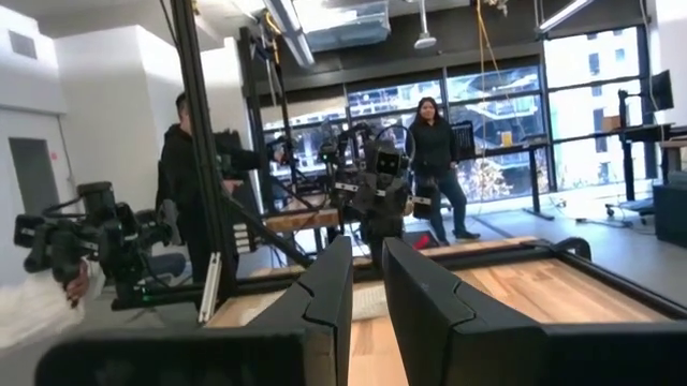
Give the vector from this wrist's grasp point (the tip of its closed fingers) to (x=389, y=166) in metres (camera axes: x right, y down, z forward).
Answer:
(0.078, -0.065, 0.550)

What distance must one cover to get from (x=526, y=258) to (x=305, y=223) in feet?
3.971

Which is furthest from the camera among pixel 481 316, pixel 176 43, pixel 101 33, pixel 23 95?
pixel 101 33

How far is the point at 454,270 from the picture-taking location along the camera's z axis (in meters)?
0.768

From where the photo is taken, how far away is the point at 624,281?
575mm

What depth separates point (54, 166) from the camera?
382.4cm

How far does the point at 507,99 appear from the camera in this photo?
4.555 meters

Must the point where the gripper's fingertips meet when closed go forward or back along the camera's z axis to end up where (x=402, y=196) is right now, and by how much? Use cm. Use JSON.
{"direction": "forward", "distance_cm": 48.6}

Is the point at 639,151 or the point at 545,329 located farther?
the point at 639,151

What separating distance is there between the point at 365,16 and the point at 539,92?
96.70 inches

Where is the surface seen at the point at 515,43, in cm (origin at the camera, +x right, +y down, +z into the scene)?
(226.0, -192.3, 451.5)

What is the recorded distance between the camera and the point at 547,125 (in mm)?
4515

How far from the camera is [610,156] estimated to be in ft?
14.572

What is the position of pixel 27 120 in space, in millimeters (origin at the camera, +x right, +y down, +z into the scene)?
(-3291, -739, 3627)

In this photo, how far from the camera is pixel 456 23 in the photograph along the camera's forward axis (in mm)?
4574

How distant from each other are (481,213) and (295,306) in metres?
5.320

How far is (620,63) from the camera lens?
14.358 feet

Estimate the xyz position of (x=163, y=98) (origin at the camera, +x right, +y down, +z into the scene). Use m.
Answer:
(-2.133, -1.116, 4.168)

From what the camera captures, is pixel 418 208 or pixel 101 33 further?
pixel 101 33

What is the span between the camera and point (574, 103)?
4.455 meters

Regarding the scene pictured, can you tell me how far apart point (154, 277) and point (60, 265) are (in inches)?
8.00

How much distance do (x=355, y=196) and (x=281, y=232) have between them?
129.2 cm

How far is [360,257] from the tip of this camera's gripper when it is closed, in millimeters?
764

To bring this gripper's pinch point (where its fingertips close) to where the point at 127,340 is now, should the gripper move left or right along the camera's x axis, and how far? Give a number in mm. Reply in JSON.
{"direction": "left", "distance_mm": 32}

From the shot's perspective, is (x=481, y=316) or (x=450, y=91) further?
(x=450, y=91)

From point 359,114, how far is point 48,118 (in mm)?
3610

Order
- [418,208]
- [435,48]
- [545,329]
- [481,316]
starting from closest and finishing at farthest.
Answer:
1. [545,329]
2. [481,316]
3. [418,208]
4. [435,48]
